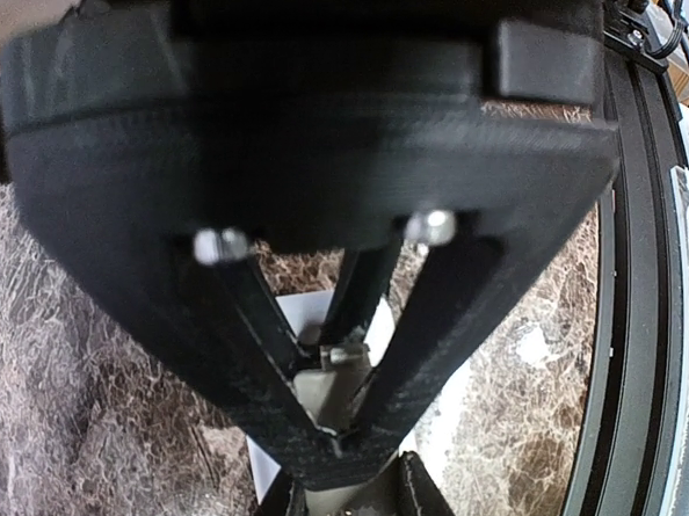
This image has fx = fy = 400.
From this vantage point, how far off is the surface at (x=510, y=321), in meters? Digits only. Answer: 0.137
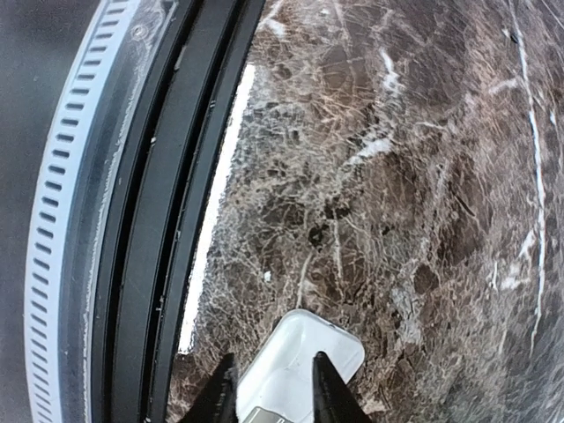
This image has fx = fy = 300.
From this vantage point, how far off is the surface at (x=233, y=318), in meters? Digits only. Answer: 0.158
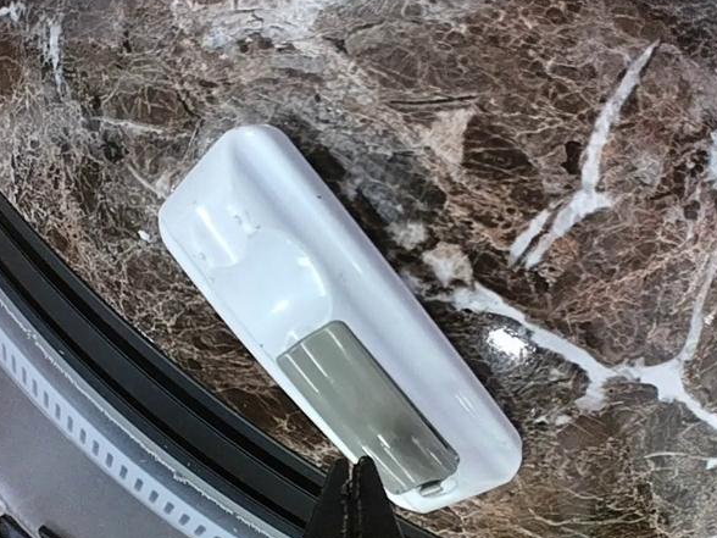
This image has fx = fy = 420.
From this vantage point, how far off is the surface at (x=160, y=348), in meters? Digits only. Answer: 0.152
